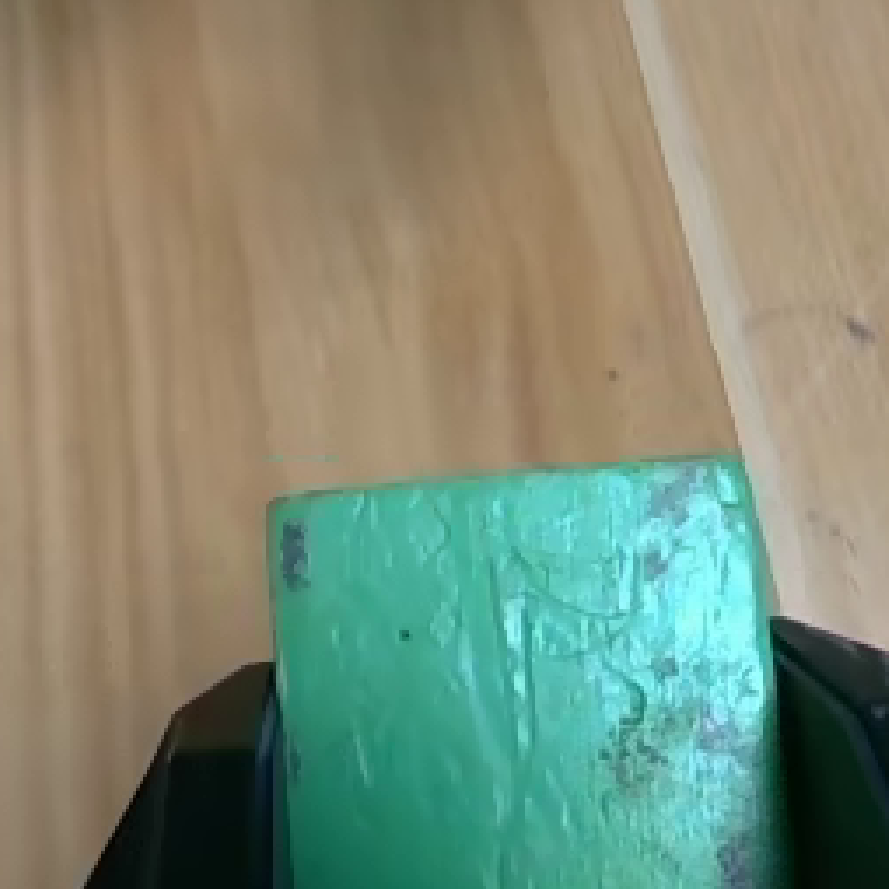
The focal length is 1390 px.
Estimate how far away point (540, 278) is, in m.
0.255
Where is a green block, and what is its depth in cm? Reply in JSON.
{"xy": [523, 656], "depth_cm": 11.1}
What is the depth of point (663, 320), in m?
0.250
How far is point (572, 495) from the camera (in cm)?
11.3
